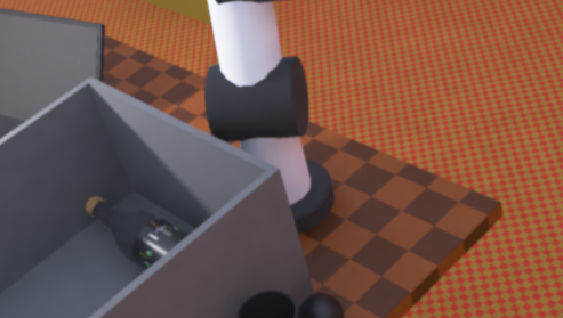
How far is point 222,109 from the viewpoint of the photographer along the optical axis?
1.240m

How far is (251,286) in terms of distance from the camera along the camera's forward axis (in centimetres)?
116.4

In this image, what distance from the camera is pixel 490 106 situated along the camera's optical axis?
248.7cm

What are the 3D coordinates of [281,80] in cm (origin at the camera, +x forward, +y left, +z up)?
(122.3, 0.0, 10.2)

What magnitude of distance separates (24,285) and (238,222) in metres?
0.448

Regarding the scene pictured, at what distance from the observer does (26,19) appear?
1652mm

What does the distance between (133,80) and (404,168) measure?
0.600m

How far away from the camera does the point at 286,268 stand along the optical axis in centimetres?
120.1

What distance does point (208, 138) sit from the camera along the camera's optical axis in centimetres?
120.1

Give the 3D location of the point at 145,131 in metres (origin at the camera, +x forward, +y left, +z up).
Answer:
(1.322, 0.192, 0.039)

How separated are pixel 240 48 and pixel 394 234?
1.106ft

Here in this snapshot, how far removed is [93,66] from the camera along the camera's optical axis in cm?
158.1

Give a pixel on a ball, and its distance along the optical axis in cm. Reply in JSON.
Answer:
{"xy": [321, 316], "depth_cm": 116.4}

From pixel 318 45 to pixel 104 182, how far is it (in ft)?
5.025

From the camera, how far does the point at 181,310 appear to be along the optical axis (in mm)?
1086
